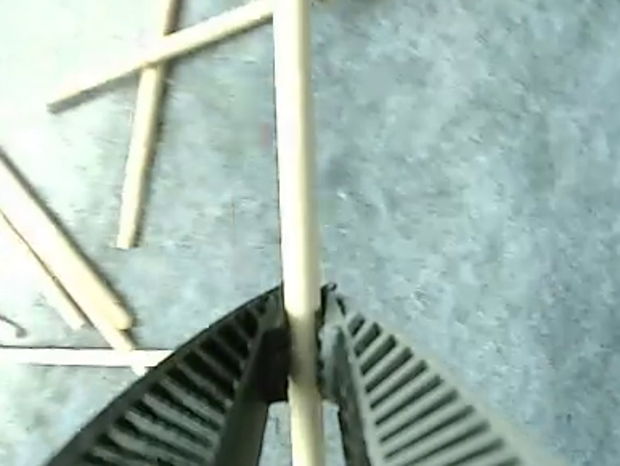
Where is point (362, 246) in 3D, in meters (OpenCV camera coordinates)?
(0.017, 0.004, 0.238)

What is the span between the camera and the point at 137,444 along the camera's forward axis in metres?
0.09

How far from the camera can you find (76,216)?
264 millimetres

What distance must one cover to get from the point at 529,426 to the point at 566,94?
0.10 metres

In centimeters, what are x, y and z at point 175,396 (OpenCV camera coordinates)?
(-1.8, 2.2, 10.2)

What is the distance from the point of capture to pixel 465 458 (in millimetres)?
90

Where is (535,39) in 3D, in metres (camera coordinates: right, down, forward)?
(0.068, -0.058, 0.213)

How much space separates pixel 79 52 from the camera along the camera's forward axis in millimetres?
255

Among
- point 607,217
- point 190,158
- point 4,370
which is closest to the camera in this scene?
point 607,217

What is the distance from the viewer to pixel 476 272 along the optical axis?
229mm

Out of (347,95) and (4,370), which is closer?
(347,95)

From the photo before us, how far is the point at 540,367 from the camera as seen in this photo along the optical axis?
22.8 centimetres

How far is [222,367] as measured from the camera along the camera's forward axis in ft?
0.36

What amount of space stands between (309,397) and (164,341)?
0.14 metres

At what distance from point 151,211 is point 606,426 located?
0.541 feet

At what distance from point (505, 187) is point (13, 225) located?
17.7 cm

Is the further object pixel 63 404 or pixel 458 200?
pixel 63 404

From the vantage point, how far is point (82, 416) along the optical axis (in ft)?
0.91

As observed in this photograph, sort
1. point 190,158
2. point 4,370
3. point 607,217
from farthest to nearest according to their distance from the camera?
1. point 4,370
2. point 190,158
3. point 607,217

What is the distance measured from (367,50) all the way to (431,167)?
42 millimetres

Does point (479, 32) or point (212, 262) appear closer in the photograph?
point (479, 32)

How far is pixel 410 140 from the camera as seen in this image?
22.8 centimetres

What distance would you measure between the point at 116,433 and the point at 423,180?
0.503ft
